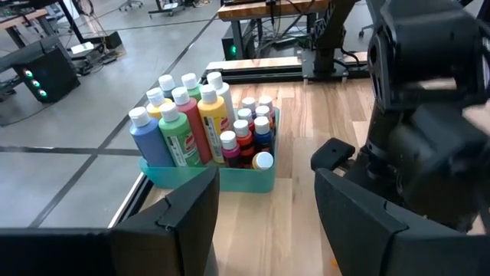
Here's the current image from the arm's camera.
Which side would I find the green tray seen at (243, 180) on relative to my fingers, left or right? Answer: left
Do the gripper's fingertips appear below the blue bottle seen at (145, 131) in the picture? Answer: yes
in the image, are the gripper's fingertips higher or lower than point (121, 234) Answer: higher
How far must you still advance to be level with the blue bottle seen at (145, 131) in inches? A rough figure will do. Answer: 11in
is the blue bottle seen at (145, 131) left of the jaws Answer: yes
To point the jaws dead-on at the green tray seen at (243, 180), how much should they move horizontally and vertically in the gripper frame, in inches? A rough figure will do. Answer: left 1in; down 6in
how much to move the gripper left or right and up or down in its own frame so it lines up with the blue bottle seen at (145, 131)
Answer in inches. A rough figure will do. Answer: left 7in; down 3in
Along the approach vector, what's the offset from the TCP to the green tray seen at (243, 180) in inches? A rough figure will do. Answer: 11in
